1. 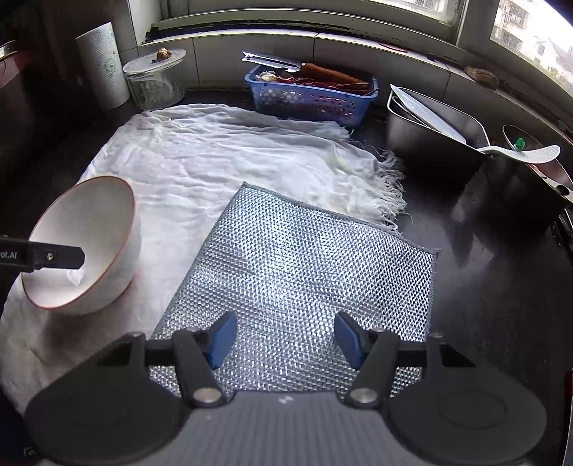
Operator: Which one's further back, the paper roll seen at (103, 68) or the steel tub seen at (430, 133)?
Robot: paper roll
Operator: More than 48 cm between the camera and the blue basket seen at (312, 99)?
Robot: No.
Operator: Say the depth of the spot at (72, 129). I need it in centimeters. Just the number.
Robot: 34.5
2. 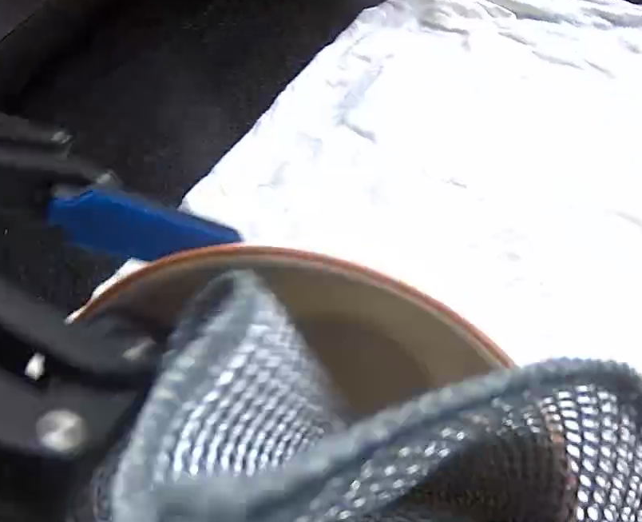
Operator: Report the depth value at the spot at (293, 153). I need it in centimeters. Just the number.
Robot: 27.0
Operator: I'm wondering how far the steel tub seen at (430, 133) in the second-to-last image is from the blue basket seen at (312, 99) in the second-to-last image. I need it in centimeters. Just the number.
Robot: 14.2
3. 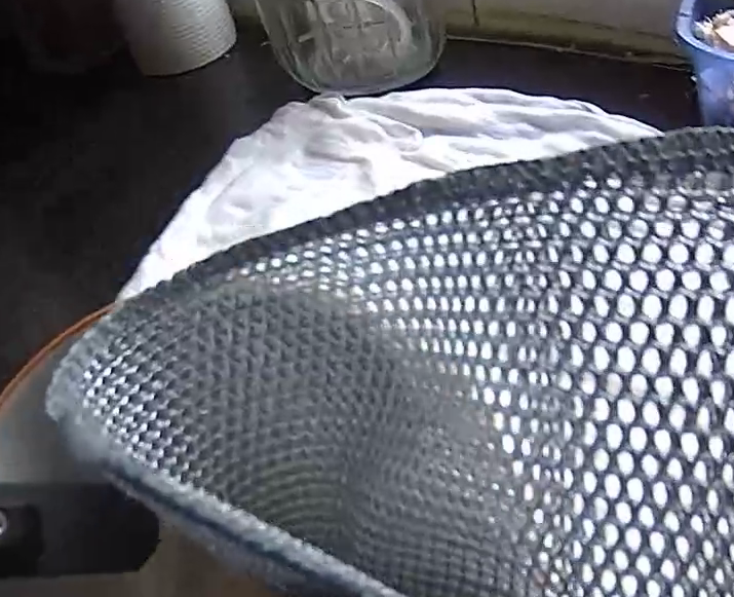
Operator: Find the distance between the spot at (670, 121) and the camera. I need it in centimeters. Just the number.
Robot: 32.3
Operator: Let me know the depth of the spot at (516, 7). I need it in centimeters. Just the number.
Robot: 39.5
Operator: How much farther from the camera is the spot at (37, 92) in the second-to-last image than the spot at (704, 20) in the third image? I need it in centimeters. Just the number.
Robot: 13.9
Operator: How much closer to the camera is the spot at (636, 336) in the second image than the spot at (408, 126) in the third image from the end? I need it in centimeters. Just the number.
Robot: 7.2
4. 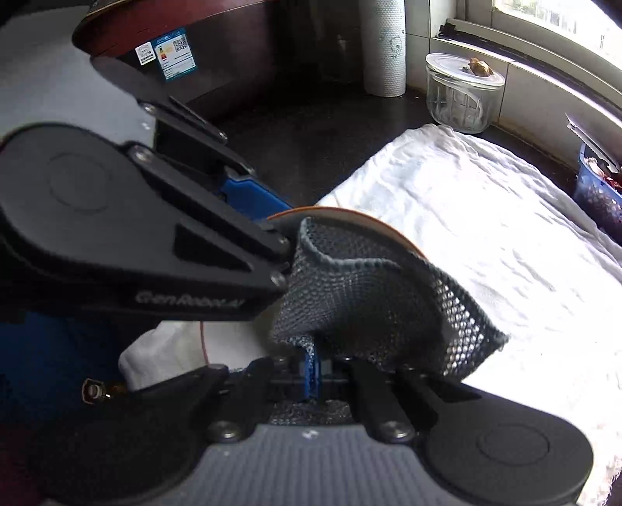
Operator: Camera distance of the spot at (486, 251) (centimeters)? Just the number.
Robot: 19.8
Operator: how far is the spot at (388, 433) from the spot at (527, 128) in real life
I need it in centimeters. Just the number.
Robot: 42.0
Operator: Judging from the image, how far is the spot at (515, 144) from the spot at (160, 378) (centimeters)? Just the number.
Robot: 45.3
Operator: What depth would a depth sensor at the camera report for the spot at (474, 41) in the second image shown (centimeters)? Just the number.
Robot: 28.5
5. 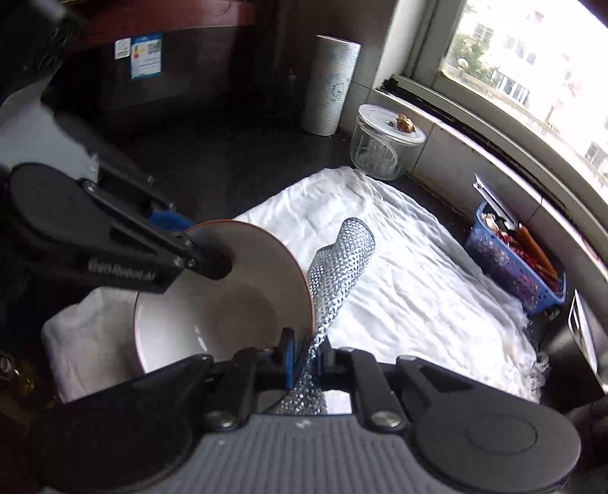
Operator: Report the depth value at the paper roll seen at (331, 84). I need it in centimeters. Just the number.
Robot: 38.0
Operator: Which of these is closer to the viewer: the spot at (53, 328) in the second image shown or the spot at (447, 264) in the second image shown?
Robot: spot at (53, 328) in the second image shown
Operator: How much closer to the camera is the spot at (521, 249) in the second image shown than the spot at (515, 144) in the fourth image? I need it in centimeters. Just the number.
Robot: 7.8
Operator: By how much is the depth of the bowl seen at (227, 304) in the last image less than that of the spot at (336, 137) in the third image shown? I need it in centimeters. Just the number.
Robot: 18.2
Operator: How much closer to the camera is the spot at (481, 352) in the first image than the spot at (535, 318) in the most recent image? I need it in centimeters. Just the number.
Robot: 12.1
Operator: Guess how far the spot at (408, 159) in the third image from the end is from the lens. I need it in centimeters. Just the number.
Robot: 32.9
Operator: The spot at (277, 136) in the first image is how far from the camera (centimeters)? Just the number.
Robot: 28.8
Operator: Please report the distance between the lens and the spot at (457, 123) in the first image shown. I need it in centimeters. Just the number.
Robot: 27.5
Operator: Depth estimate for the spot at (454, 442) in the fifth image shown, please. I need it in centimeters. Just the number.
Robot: 4.5
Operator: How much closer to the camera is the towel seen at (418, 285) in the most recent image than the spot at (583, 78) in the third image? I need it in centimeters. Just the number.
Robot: 9.0
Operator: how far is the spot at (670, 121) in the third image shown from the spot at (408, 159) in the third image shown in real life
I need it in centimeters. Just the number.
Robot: 12.1
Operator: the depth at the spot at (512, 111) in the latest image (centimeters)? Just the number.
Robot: 32.8
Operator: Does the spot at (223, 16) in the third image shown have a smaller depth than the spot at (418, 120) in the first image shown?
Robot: No.
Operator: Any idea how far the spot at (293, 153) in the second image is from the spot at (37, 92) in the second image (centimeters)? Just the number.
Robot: 28.7
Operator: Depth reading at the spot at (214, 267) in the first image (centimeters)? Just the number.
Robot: 19.9
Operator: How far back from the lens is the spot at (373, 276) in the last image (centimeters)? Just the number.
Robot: 26.8
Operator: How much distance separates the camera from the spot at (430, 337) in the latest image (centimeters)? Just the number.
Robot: 23.6
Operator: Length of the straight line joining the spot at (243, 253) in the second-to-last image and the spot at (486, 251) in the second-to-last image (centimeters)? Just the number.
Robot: 19.5
